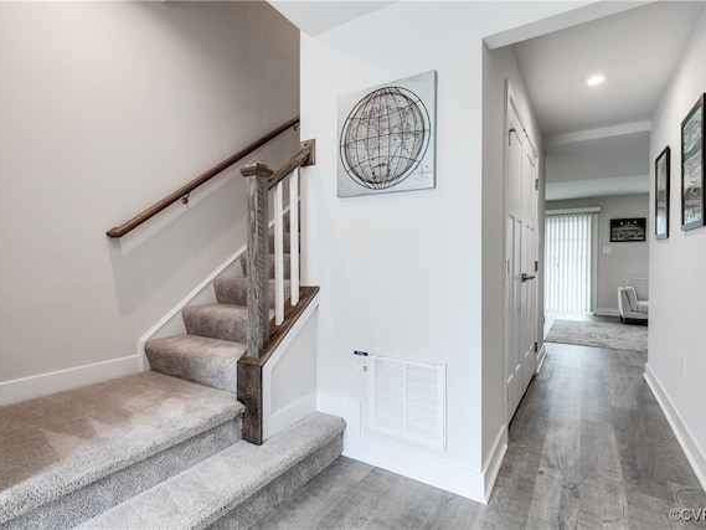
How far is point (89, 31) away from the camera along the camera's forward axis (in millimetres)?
2051

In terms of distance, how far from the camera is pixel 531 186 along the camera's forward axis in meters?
3.29

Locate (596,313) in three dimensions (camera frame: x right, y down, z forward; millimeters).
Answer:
(4864, 967, 7805)

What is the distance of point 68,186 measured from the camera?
1987 mm

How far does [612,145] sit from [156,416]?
4.77 m

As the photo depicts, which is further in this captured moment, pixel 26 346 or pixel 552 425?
pixel 552 425

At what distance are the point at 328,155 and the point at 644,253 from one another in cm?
776

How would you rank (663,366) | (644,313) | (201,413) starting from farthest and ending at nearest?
(644,313)
(663,366)
(201,413)

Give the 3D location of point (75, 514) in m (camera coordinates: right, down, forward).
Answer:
(-0.89, 0.80, 1.24)

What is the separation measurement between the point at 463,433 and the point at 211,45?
289cm

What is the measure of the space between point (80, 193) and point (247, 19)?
187 centimetres

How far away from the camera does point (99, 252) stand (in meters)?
2.11

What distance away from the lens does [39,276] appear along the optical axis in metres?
1.89

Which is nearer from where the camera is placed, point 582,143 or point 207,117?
point 207,117

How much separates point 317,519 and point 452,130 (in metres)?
1.75

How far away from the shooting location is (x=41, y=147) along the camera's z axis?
1880 millimetres

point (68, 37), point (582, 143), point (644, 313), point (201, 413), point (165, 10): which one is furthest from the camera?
point (644, 313)

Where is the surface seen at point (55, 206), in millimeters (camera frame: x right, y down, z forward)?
(-1498, -294, 1941)

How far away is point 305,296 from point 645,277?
770 cm

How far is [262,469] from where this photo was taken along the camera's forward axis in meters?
1.57

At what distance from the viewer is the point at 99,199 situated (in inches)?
83.2

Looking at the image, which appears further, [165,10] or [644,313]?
[644,313]

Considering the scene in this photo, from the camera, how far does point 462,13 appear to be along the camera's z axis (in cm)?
174
